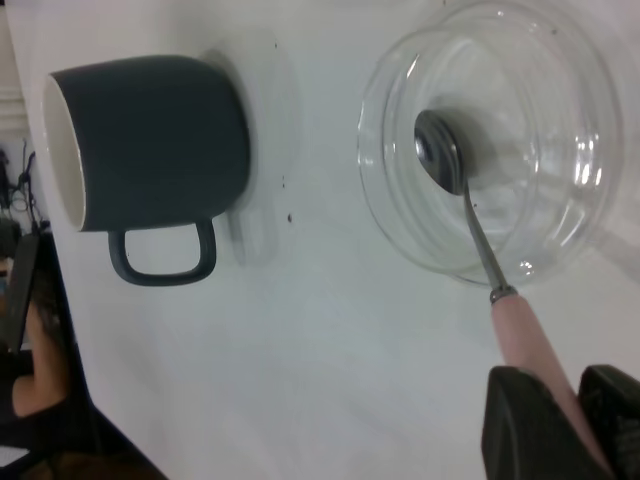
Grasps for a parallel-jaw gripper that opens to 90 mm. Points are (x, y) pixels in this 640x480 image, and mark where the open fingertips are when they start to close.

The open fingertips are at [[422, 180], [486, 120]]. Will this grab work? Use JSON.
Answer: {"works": true}

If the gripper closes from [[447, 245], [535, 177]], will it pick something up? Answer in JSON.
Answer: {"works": false, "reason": "misses"}

